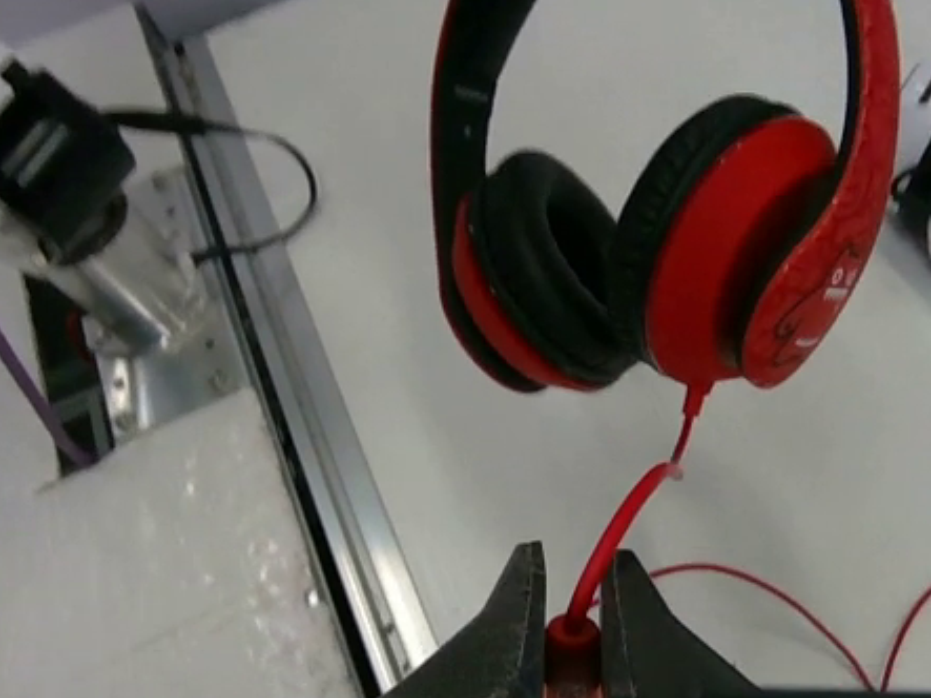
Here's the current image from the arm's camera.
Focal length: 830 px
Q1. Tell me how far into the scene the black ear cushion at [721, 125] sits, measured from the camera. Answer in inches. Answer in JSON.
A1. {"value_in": 8.6}

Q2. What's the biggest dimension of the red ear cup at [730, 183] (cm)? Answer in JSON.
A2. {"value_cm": 7.8}

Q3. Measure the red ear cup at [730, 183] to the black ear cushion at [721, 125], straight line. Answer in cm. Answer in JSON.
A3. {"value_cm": 1.8}

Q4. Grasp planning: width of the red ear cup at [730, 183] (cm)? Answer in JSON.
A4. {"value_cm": 4.3}

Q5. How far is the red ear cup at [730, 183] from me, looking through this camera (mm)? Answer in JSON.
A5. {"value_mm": 214}

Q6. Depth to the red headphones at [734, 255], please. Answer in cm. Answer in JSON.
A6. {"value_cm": 22.0}

